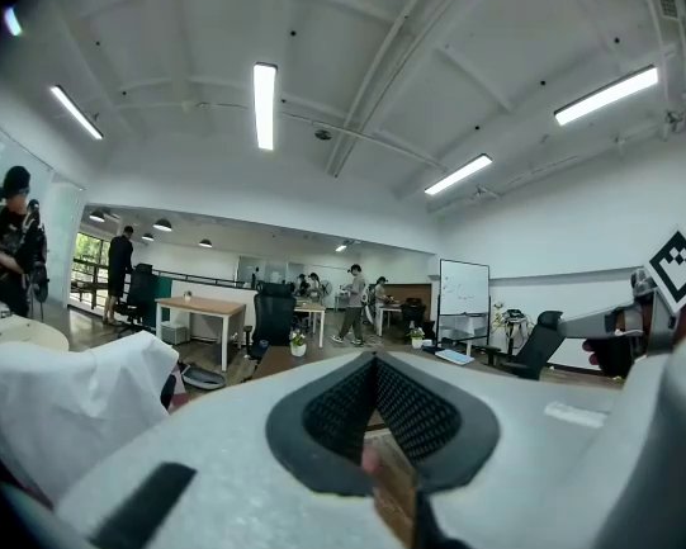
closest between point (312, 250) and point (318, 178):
point (318, 178)
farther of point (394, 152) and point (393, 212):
point (393, 212)
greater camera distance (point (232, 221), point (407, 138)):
point (232, 221)
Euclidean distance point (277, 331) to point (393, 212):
3.3 metres
